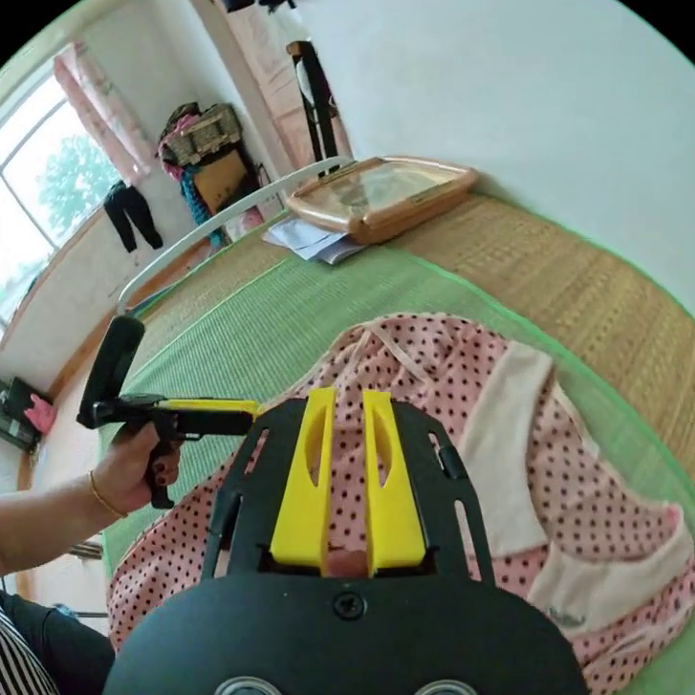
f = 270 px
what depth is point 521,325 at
About 33.8cm
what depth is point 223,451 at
About 34.5cm
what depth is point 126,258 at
About 240.2cm
